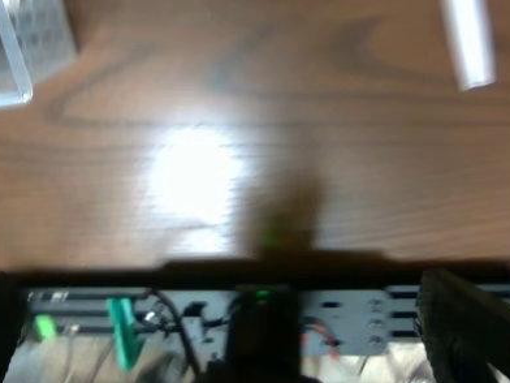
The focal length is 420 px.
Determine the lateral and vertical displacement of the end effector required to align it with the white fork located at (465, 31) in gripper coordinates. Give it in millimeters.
166 mm right and 27 mm up
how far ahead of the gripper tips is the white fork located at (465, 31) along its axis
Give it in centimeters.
about 21.2 cm
